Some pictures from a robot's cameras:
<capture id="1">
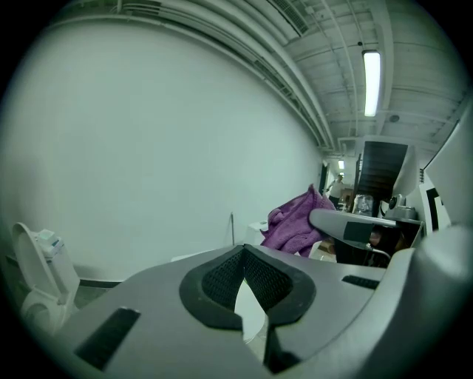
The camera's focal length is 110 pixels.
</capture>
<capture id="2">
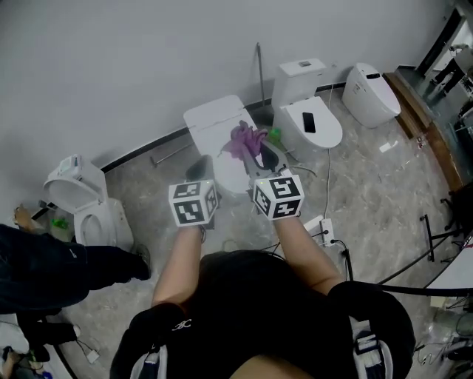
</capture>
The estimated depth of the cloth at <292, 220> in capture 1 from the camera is 157 mm.
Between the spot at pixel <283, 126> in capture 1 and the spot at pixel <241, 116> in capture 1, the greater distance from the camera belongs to the spot at pixel <283, 126> in capture 1.
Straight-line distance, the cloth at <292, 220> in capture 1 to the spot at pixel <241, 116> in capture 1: 1342 mm.
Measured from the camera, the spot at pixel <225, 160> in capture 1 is 1138 mm away.
